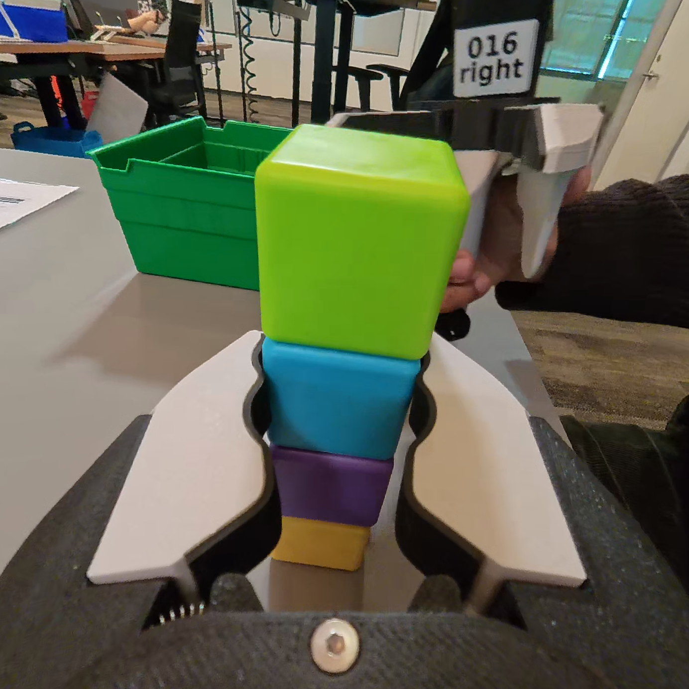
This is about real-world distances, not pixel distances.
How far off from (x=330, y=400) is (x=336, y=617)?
0.062 meters

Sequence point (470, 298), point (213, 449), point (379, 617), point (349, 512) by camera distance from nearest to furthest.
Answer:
point (379, 617)
point (213, 449)
point (349, 512)
point (470, 298)

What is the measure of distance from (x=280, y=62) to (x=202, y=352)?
608.3 cm

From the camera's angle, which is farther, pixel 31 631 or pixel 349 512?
pixel 349 512

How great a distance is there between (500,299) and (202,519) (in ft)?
0.918

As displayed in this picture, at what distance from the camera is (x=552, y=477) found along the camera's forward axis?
0.076m

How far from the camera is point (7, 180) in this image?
1.779ft

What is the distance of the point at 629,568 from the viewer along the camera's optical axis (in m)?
0.060

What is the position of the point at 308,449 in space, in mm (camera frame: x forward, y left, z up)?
(123, 11, -33)

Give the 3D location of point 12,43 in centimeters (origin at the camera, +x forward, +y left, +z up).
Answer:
(188.6, 147.6, 132.9)

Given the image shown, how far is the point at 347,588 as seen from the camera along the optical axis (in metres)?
0.171

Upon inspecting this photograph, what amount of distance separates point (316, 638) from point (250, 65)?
6369mm

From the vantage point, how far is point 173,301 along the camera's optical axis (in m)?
0.348

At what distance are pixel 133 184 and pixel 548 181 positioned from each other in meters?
0.305

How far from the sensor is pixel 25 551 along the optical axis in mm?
62

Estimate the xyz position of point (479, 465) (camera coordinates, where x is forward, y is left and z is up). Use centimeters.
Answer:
(7.8, -2.7, -2.4)

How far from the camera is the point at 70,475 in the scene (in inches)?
7.98

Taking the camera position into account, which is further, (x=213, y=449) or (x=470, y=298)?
(x=470, y=298)

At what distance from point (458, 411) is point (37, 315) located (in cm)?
34.5

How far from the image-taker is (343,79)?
241.1cm

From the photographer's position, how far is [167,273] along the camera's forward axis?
1.235 feet

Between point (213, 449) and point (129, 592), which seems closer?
point (129, 592)

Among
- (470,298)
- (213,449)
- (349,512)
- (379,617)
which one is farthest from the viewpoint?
(470,298)
